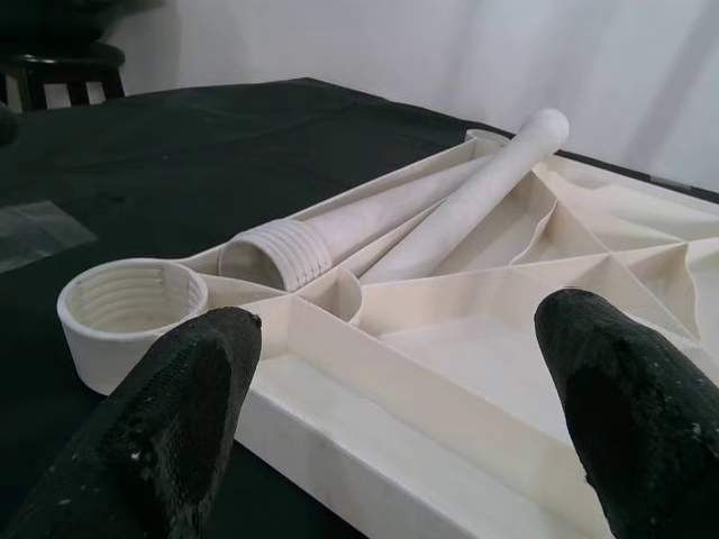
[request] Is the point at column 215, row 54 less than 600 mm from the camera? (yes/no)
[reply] No
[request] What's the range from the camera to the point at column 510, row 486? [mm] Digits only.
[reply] 157
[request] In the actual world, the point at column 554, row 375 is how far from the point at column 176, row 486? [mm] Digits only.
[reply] 75
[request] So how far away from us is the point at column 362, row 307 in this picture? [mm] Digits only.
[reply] 212
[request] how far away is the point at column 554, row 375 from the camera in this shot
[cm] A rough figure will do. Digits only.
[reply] 10
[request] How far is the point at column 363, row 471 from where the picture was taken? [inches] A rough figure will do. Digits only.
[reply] 6
